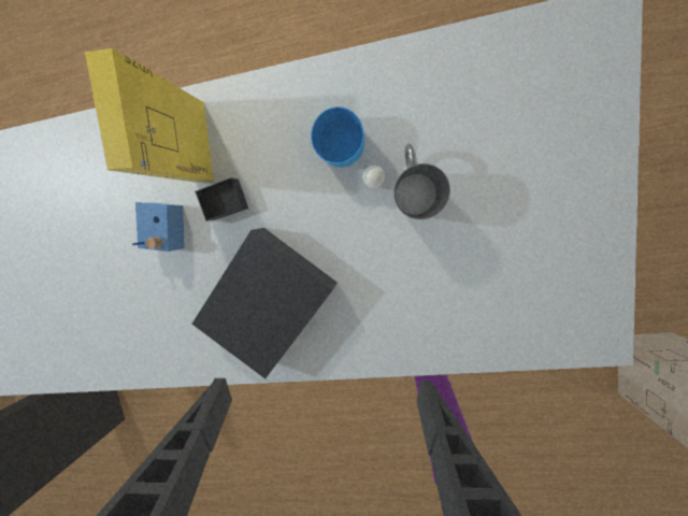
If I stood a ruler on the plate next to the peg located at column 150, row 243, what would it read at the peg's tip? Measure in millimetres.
About 15 millimeters.
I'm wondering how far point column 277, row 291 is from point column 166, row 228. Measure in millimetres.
About 218 millimeters.
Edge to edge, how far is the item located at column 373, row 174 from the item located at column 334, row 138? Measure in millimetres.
About 20 millimeters.
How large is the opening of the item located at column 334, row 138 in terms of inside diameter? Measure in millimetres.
About 73 millimeters.
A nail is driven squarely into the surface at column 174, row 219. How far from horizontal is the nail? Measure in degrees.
About 0°.
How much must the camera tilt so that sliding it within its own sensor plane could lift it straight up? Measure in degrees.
About 77°.
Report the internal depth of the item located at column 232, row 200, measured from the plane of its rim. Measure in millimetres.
About 22 millimeters.
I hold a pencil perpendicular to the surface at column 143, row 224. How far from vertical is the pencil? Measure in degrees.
About 0°.
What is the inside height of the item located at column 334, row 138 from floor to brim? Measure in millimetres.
About 44 millimeters.
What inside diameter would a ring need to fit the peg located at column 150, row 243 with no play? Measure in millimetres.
About 18 millimeters.
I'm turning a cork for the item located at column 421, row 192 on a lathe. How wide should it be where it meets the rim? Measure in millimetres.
About 70 millimeters.
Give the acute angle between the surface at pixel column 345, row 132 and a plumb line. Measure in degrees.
About 90°.
